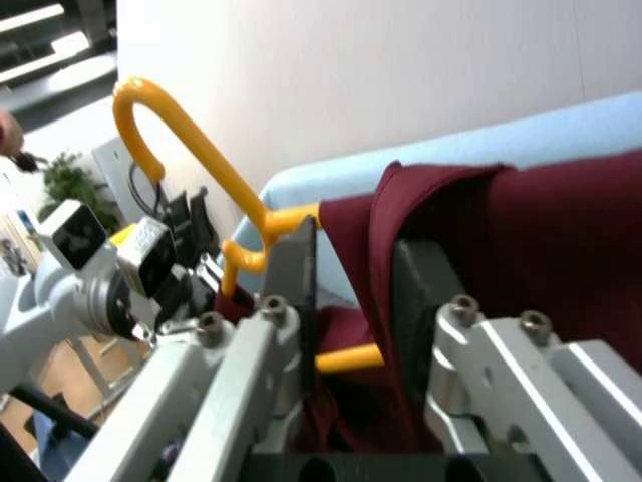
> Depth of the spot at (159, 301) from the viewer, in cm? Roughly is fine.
Approximately 30 centimeters.
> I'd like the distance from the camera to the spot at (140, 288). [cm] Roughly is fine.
29 centimeters from the camera.
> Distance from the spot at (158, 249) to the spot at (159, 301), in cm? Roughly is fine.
I'd say 4 centimeters.
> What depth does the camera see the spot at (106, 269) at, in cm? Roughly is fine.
About 35 centimeters.
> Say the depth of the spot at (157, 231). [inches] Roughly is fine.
About 11 inches.
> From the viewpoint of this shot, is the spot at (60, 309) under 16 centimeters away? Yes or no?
No
